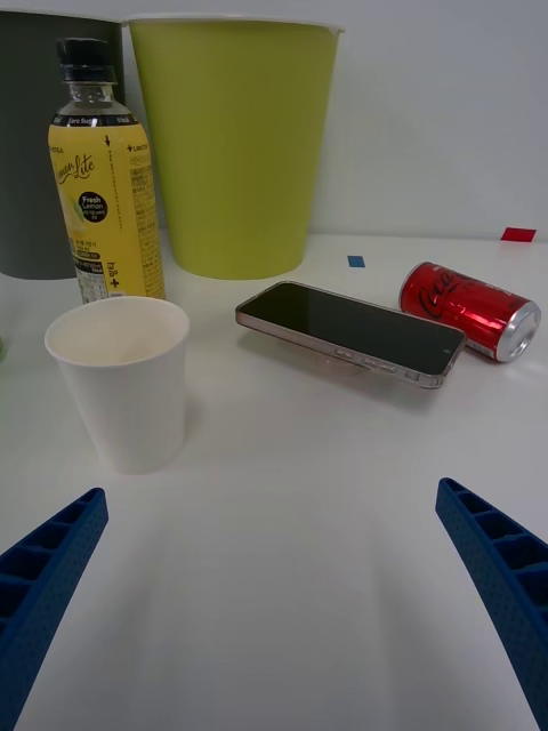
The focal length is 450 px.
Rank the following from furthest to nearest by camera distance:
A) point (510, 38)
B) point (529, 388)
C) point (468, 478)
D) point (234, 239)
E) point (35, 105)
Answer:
1. point (510, 38)
2. point (234, 239)
3. point (35, 105)
4. point (529, 388)
5. point (468, 478)

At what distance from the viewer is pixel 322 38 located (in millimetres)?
380

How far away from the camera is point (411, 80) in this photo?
1.713 feet

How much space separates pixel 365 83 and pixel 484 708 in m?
0.586

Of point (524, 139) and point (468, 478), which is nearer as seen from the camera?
point (468, 478)

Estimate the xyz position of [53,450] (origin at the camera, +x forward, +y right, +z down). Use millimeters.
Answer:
(269, -133, 51)

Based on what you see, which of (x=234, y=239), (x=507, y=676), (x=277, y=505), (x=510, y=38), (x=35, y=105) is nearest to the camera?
(x=507, y=676)

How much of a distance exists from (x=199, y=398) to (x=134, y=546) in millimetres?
120

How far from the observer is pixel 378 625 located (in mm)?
191

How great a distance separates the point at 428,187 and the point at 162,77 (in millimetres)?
370

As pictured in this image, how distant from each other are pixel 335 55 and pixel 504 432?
368mm

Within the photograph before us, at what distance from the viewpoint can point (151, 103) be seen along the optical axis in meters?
0.411

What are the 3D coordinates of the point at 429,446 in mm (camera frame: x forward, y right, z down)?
(283, 100, 50)

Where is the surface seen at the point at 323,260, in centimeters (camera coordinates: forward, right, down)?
(54.4, 6.2, -12.8)

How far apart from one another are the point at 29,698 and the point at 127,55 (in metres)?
0.553

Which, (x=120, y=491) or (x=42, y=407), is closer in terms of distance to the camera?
(x=120, y=491)

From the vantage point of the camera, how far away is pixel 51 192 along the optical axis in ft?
1.373

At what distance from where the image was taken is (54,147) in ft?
0.906

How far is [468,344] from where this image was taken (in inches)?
14.60

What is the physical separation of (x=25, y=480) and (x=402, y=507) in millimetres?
210

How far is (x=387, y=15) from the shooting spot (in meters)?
0.486

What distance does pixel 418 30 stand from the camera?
1.618ft

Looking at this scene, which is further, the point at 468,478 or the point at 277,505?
the point at 468,478
